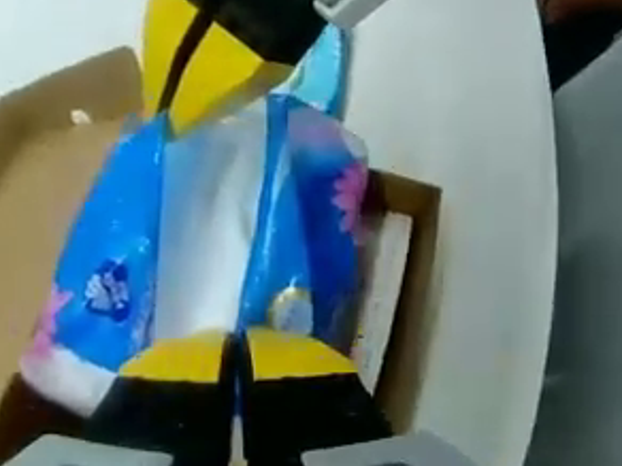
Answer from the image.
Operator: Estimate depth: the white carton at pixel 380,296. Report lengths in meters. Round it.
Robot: About 0.22 meters.
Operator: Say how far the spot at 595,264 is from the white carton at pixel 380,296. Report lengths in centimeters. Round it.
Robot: That's roughly 21 centimeters.
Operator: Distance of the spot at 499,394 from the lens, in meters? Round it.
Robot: Around 0.26 meters.
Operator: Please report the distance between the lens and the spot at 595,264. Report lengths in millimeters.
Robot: It's about 307 millimeters away.
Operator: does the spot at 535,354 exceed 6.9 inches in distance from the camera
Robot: Yes.
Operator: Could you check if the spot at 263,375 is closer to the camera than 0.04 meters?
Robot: No.
